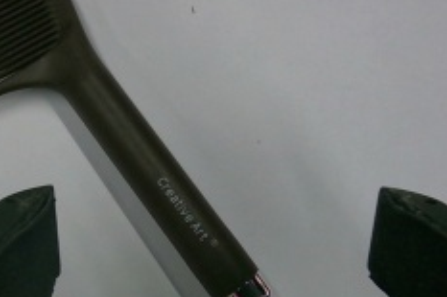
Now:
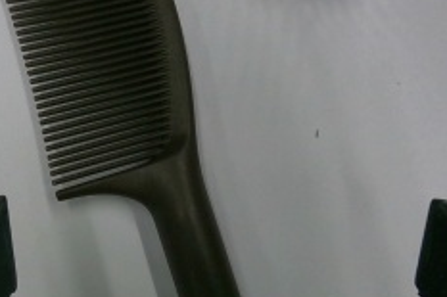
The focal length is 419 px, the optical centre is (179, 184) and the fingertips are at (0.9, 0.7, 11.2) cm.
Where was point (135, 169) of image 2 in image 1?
[36, 60]
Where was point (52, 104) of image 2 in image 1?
out of view
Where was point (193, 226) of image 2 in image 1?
[100, 91]
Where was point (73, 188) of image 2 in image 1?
out of view
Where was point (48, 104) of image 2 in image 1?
out of view
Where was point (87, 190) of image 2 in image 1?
[1, 90]
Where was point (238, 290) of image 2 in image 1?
[155, 132]
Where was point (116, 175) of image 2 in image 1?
[22, 70]
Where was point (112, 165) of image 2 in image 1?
[15, 63]
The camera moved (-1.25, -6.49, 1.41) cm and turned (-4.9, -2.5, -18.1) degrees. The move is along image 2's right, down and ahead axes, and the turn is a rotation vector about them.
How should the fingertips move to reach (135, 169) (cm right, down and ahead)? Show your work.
Match in image 1: (36, 60)
Lens distortion: small
Without the rotation = (36, 60) rotated by (4.9, 2.5, 18.1) degrees = (103, -15)
Disparity in y = -15 - 169 = -184 px
Pixels from centre = -15 - 184 = -199 px
Depth = (focal length * move down - pixels from centre * move ahead) / disparity = (419 * (-6.49) - (-199) * 1.41) / (-184) = (-2719.31 - (-280.59)) / (-184) = -2438.72 / (-184) = 13.3 cm
Right of the camera = (x - centre x) * depth / focal length = (135 - 179) * 13.3 / 419 = -1.4 cm
Down from the camera = (y - centre y) * depth / focal length = (169 - 184) * 13.3 / 419 = -0.5 cm
Offset = (right, down, depth) - fingertips = (-1.4, -0.5, 13.3) - (0.9, 0.7, 11.2) = (-2.3, -1.2, 2.1) cm
If I closed now, would that point be between the fingertips? no
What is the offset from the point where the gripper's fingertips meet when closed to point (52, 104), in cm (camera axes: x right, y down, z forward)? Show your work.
Match in image 1: out of view, so can't triangulate
Estimated depth ~ 13.2 cm
Right of the camera = (x - centre x) * depth / focal length = (52 - 179) * 13.2 / 419 = -4.0 cm
Down from the camera = (y - centre y) * depth / focal length = (104 - 184) * 13.2 / 419 = -2.5 cm
Offset = (right, down, depth) - fingertips = (-4.0, -2.5, 13.2) - (0.9, 0.7, 11.2) = (-4.9, -3.2, 2.0) cm
If I closed now, would that point be between the fingertips? no
